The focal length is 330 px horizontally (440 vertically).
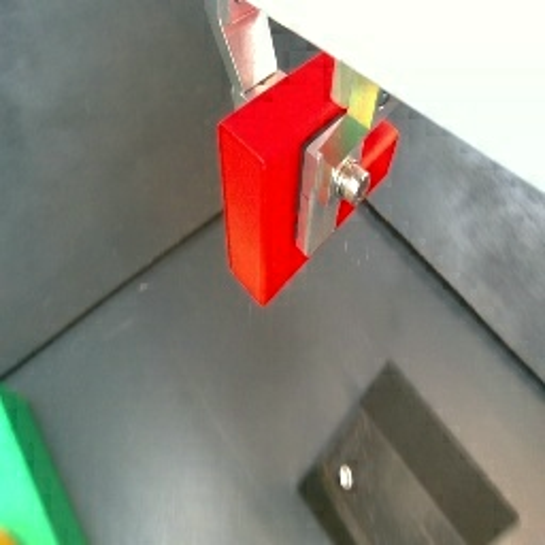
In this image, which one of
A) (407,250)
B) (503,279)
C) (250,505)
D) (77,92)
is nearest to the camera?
(250,505)

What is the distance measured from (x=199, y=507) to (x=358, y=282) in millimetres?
221

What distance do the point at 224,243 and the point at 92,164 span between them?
137 mm

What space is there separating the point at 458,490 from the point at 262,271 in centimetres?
22.8

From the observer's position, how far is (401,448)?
27.7 cm

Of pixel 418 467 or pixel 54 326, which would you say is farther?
pixel 54 326

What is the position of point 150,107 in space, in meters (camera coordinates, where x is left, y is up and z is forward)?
(0.110, 0.119, 0.314)

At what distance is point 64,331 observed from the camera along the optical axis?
0.997 ft

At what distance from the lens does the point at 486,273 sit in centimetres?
33.5

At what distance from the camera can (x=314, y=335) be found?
32.5cm

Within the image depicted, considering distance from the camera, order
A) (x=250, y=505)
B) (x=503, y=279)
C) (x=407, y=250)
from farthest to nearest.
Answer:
(x=407, y=250) > (x=503, y=279) > (x=250, y=505)

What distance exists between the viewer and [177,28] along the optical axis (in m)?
0.318

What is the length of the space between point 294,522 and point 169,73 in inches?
12.55

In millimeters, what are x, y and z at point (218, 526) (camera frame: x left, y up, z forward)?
(36, -144, 252)

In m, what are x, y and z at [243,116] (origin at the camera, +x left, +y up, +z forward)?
(0.008, 0.042, 0.118)

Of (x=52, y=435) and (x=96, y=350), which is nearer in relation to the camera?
(x=52, y=435)

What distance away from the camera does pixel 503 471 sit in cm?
28.7

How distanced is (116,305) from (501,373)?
38.0 centimetres

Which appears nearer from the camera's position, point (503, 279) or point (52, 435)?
point (52, 435)

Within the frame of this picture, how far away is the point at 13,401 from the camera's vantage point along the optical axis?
0.250 m

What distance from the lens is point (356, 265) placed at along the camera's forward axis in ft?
1.193

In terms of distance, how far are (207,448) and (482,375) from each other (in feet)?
0.872

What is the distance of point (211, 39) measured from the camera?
337mm
